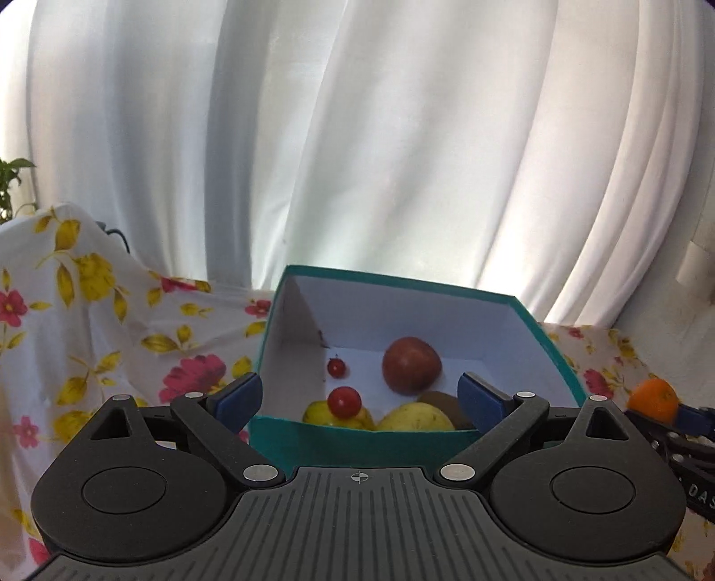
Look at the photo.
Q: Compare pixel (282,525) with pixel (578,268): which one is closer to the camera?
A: pixel (282,525)
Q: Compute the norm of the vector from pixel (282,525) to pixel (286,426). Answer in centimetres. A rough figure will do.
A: 15 cm
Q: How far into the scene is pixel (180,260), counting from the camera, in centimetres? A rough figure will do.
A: 49 cm
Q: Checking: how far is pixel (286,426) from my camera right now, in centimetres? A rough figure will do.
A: 19 cm
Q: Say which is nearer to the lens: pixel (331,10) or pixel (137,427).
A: pixel (137,427)
